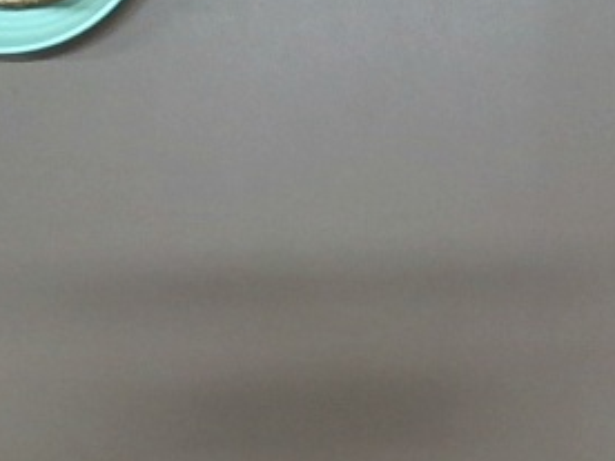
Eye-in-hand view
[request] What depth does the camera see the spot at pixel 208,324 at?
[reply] 55.9 cm
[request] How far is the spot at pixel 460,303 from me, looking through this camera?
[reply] 55.0 cm
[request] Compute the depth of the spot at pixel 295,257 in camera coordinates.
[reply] 55.0 cm
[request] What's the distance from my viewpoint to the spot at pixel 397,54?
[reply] 52.7 cm
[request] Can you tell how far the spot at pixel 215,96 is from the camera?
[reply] 53.6 cm
